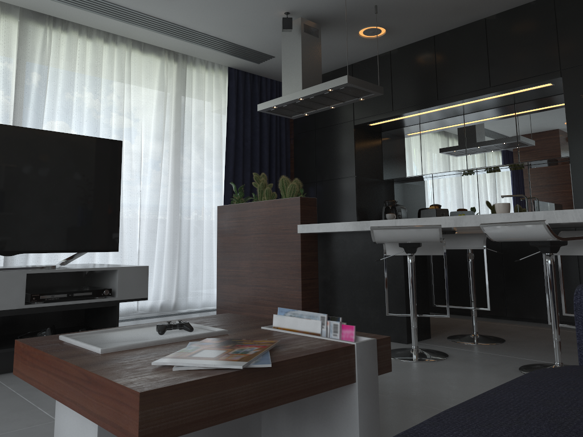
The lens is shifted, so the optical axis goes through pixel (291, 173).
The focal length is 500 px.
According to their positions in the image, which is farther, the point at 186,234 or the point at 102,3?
the point at 186,234

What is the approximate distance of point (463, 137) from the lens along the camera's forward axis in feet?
16.1

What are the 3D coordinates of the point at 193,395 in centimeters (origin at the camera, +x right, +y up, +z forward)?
(-20, -45, 102)

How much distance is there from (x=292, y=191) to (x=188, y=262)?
68.0 inches

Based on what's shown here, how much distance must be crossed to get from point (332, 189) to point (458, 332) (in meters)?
2.29

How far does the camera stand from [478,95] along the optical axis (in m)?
4.34

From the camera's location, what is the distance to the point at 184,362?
1.13 metres

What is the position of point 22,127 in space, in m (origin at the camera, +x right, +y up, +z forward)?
(-1.51, 0.26, 2.82)

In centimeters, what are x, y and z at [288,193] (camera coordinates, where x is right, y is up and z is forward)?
(-2, -15, 379)

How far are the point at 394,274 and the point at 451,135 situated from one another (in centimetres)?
228

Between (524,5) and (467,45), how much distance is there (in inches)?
21.3

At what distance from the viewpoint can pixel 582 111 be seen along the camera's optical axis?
3.73 meters

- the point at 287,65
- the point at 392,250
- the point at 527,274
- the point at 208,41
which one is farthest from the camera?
the point at 208,41

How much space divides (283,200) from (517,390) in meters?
2.80

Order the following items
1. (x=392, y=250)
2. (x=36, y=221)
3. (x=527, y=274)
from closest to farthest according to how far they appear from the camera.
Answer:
(x=36, y=221)
(x=392, y=250)
(x=527, y=274)

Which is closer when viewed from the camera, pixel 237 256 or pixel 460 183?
pixel 237 256

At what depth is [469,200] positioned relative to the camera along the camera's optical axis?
503 centimetres

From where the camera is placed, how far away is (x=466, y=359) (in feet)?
8.75

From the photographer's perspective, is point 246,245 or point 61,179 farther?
point 246,245

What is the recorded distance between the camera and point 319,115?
5.72 meters

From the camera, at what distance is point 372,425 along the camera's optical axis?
4.54ft

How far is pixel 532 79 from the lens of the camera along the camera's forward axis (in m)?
4.02

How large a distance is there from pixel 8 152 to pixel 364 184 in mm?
3479
